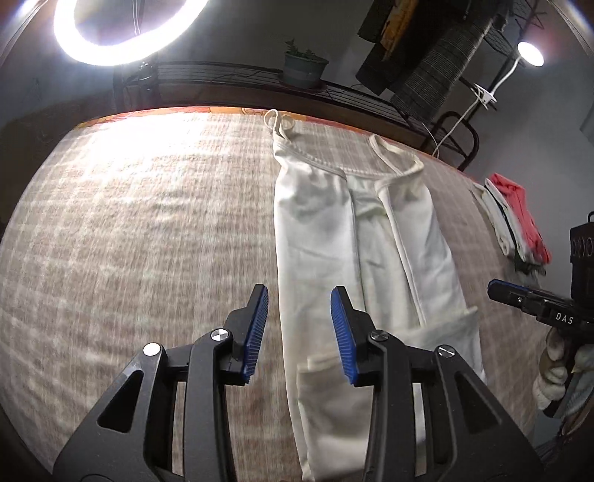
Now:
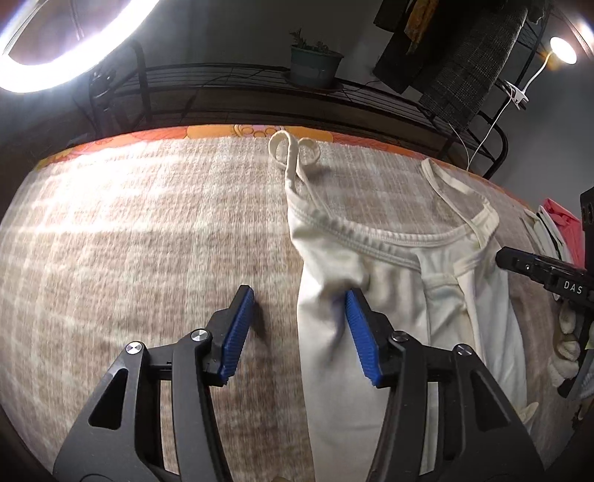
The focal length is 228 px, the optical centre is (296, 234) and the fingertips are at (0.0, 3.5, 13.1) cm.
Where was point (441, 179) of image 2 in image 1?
[384, 147]
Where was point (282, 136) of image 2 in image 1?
[273, 113]
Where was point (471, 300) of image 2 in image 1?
[390, 211]
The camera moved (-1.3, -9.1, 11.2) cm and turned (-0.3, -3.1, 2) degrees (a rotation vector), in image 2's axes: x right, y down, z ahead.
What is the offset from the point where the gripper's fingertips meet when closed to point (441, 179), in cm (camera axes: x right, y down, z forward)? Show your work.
In image 1: (384, 147)
Lens distortion: too large to triangulate
Depth ≈ 24.2 cm
Right of the camera ≈ 18.5 cm
Down from the camera ≈ -7.1 cm
Offset = (right, down, depth) − fingertips = (18.5, -7.1, 24.2) − (0.0, 3.5, 13.1) = (18.5, -10.6, 11.1) cm
Between the fingers? no
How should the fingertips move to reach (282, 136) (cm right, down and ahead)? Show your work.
In image 1: (273, 113)
Lens distortion: too large to triangulate
Depth ≈ 20.6 cm
Right of the camera ≈ -1.4 cm
Down from the camera ≈ -9.4 cm
Offset = (right, down, depth) − fingertips = (-1.4, -9.4, 20.6) − (0.0, 3.5, 13.1) = (-1.4, -12.9, 7.5) cm
Between the fingers? no
